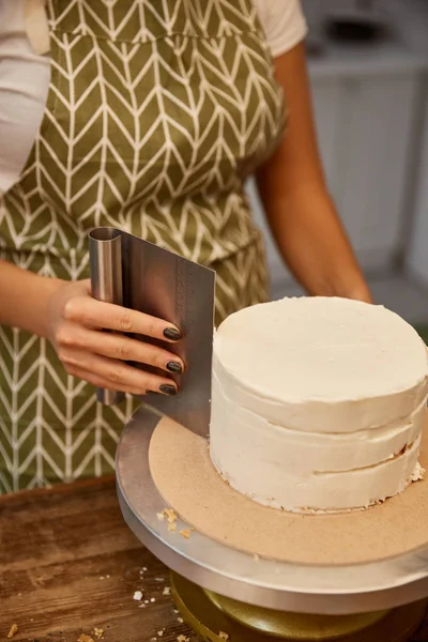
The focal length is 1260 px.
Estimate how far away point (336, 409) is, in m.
0.967
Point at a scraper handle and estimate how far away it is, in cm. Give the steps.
Pixel: (106, 281)
Edges: (104, 228), (110, 403)
Size in the image = √((110 − 104)² + (403 − 228)²) = 175 px
Real size ≈ 14.7 cm
Depth = focal length × real size / size in the image = 1260 × 14.7 / 175 = 105.8 cm
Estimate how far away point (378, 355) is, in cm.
102.2
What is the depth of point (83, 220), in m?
1.248
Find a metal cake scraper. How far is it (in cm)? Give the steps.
Pixel: (168, 302)
Edges: (117, 229), (207, 434)
Size in the image = √((207 − 117)² + (434 − 229)²) = 224 px
Real size ≈ 18.8 cm
Depth = focal length × real size / size in the image = 1260 × 18.8 / 224 = 105.8 cm
